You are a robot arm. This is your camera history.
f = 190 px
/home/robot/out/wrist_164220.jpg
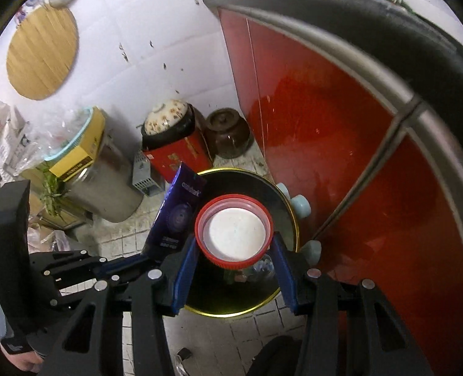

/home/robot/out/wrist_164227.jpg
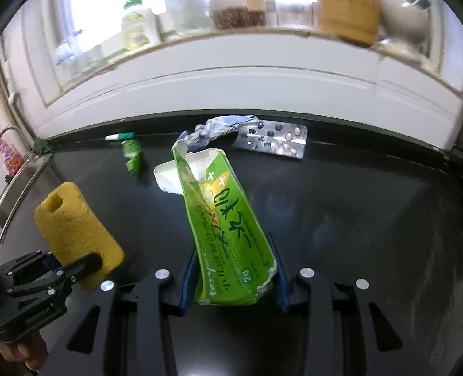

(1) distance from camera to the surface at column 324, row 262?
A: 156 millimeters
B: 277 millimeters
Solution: A
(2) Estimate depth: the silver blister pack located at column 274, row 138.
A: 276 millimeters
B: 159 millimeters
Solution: A
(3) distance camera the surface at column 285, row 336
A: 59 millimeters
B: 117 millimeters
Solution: B
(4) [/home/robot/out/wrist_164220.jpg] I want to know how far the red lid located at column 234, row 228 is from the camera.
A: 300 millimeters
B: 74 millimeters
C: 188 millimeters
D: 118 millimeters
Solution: D
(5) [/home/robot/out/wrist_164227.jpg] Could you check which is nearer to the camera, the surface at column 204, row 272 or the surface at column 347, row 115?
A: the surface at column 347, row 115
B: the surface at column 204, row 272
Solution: B
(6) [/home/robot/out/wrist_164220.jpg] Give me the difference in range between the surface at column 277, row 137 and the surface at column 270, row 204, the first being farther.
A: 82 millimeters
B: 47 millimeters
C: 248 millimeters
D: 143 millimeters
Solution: D
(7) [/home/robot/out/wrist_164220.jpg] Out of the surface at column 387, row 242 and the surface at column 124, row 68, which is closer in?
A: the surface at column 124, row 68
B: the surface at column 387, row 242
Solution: B
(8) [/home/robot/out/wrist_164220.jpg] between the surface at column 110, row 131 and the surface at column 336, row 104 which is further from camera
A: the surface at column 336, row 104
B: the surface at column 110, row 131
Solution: B
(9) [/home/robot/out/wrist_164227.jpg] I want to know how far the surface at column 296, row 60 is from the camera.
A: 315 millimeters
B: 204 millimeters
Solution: B
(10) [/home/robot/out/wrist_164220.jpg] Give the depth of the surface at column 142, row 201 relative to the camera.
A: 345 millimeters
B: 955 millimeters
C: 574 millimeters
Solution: B
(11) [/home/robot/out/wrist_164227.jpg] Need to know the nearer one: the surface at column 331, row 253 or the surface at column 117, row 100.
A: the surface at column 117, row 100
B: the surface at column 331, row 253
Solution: B
